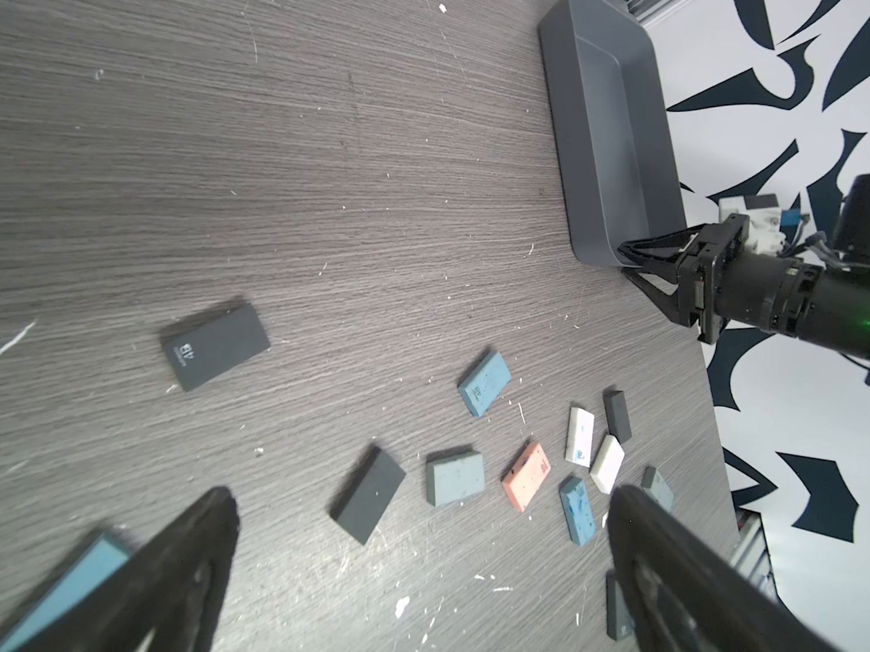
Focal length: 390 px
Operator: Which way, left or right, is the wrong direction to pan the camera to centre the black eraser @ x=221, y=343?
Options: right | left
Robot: right
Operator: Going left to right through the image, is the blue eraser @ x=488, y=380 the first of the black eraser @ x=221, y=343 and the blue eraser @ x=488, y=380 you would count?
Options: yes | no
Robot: no
